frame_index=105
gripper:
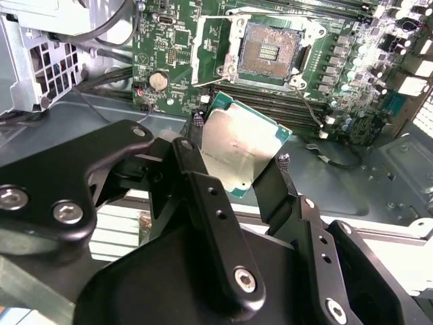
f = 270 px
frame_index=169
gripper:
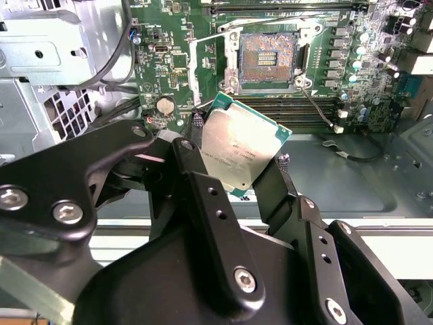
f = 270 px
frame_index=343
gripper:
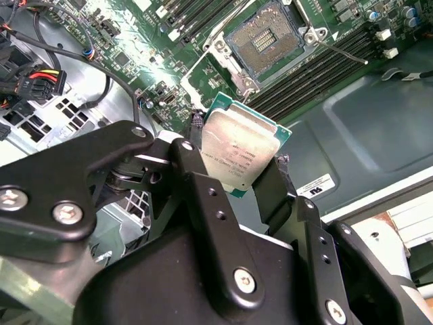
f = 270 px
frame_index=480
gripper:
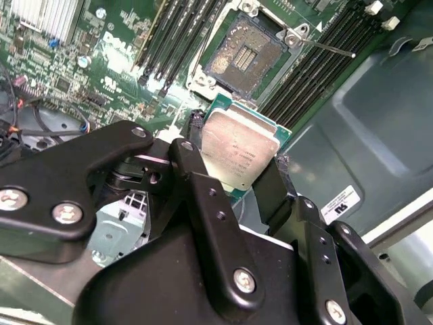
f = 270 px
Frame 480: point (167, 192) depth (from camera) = 0.11 metres
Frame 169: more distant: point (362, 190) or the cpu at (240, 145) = Point (362, 190)
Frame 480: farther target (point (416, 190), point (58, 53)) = Point (58, 53)
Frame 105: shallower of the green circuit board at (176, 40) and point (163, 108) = The green circuit board at (176, 40)
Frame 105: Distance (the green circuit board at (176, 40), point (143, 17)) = 0.04 metres
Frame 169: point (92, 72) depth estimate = 0.22 metres
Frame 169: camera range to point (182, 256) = 0.07 metres
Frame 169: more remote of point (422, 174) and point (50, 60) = Point (422, 174)
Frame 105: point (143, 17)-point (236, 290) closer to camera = Point (236, 290)
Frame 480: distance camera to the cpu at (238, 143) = 0.14 metres
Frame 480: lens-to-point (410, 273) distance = 0.33 metres
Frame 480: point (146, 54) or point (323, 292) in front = Point (323, 292)
